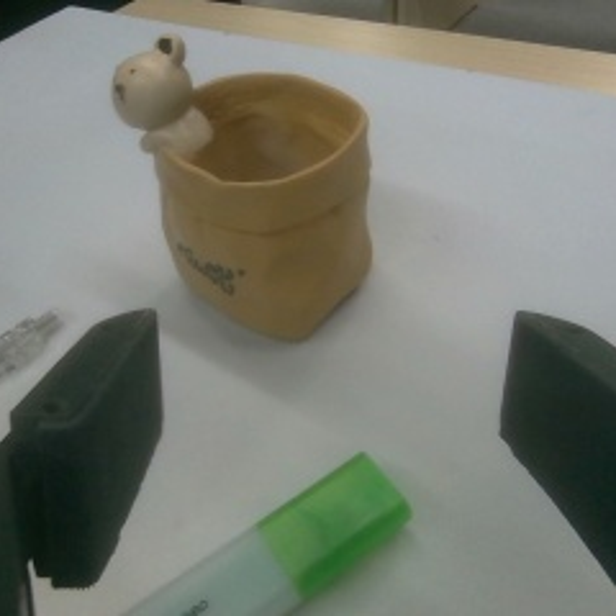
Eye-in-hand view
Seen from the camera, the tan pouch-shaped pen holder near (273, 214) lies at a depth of 17.4 centimetres.
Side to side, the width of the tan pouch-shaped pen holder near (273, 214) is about 7.4 centimetres.
